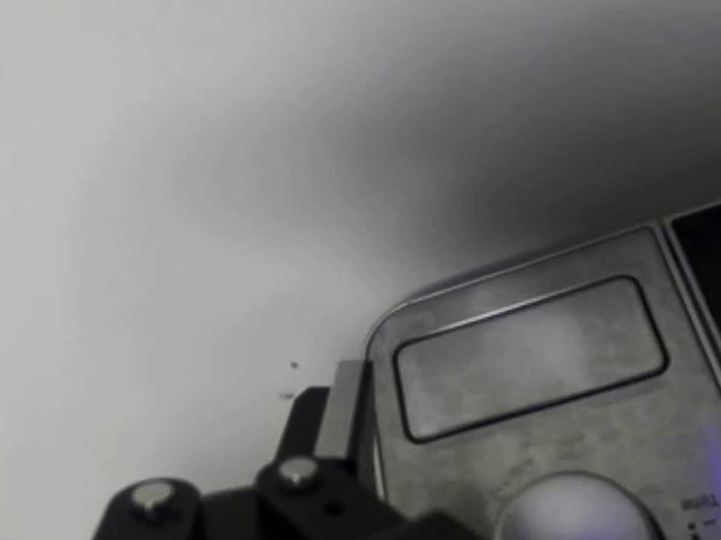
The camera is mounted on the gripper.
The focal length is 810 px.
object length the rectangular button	5.9 cm.
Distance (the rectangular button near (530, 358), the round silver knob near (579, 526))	4.5 cm.
